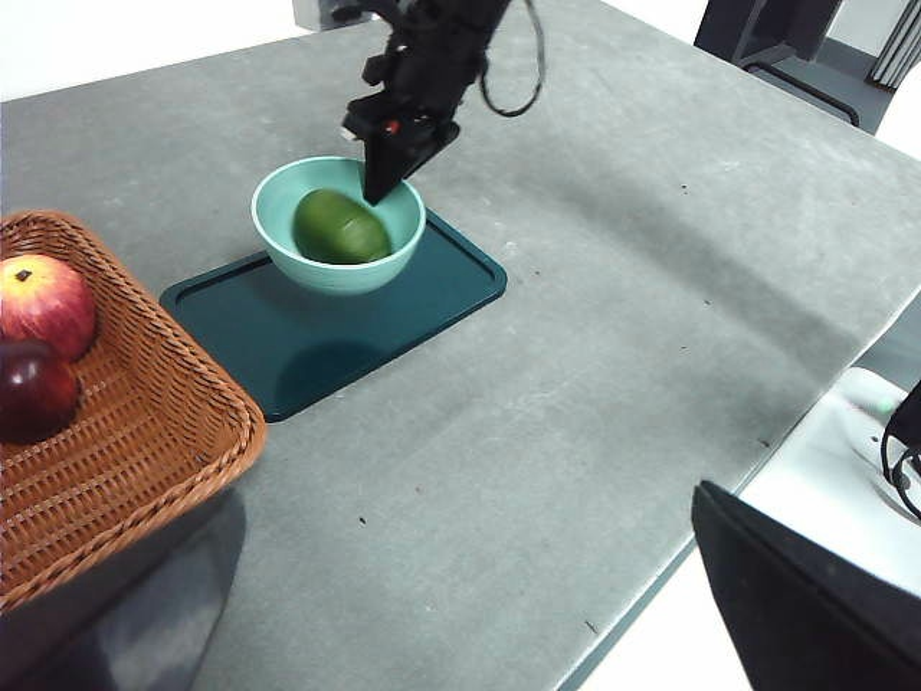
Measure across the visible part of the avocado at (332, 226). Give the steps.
True size ≈ 7.2 cm
Endpoints: (292, 226), (384, 226)
Apparent size = 384 − 292 = 92 px
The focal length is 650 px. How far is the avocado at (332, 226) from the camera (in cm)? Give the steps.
Depth = focal length × true size ÷ apparent size = 650 × 7.2 ÷ 92 = 50.9 cm
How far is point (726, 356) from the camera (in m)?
0.583
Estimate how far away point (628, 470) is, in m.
0.486
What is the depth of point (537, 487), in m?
0.465
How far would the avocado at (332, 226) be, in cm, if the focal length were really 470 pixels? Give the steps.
Depth = focal length × true size ÷ apparent size = 470 × 7.2 ÷ 92 = 36.8 cm
